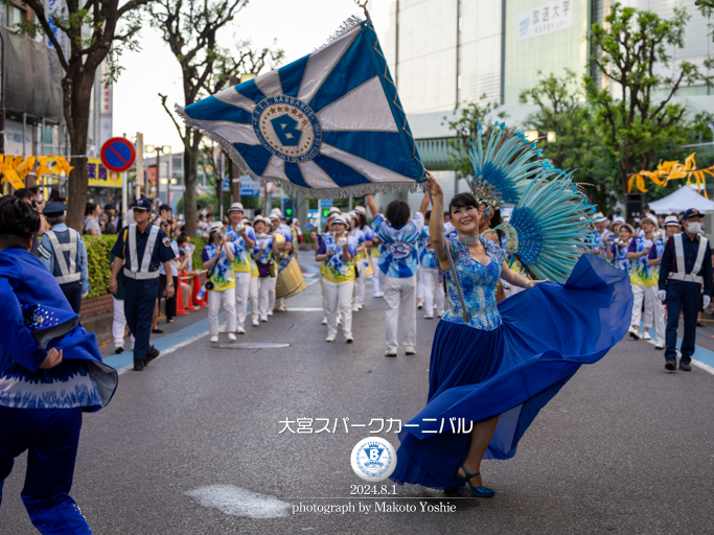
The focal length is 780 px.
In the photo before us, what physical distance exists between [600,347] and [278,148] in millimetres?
2470

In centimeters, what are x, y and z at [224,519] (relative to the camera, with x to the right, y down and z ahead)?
(-73, 139, 432)

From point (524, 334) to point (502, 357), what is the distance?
0.28m

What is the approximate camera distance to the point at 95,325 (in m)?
12.0

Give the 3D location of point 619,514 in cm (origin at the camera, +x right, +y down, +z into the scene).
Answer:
(146, 138, 434)

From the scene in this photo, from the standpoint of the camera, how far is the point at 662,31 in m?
26.1

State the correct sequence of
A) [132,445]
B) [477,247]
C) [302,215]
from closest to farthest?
1. [477,247]
2. [132,445]
3. [302,215]

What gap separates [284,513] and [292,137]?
245 centimetres

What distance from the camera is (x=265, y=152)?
542 cm

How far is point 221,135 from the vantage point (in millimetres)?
5454

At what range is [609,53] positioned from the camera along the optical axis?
89.4 ft

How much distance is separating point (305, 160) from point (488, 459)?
231cm

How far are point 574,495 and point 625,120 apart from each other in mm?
27099

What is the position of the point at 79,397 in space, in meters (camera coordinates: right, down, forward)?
(-1.21, 0.57, 3.45)

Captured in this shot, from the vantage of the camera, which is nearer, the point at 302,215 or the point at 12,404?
the point at 12,404

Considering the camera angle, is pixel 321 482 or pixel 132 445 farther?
pixel 132 445

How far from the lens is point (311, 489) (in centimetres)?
482

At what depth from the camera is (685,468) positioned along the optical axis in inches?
206

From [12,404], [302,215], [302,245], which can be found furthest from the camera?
[302,215]

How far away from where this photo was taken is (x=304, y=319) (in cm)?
1486

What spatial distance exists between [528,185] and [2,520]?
4.04m

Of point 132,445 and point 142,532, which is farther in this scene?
point 132,445

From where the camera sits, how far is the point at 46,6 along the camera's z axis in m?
25.6
